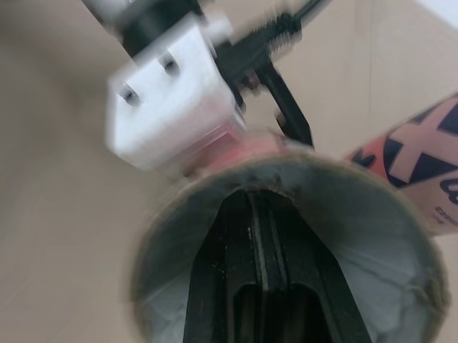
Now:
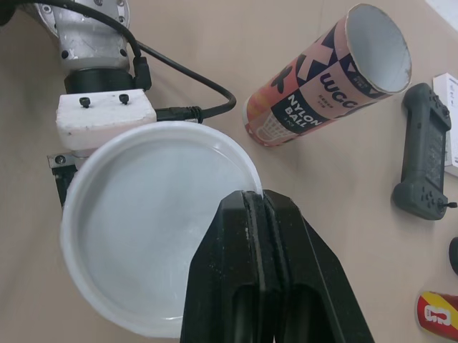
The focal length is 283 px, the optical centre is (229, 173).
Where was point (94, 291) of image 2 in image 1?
moved
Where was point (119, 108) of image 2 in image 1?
moved
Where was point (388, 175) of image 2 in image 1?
out of view
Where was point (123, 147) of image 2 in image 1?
moved
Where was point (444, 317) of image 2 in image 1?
out of view
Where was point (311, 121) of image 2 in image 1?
hidden
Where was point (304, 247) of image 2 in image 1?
on the gripper
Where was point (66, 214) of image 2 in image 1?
moved
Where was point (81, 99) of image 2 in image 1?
moved
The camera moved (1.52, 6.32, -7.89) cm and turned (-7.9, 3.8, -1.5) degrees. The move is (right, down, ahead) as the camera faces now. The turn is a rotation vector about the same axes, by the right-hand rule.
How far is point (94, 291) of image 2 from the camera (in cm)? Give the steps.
Same point in image 1: it moved, so can't triangulate
Depth ≈ 8.9 cm
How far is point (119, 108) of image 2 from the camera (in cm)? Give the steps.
Same point in image 1: it moved, so can't triangulate
Depth ≈ 16.1 cm
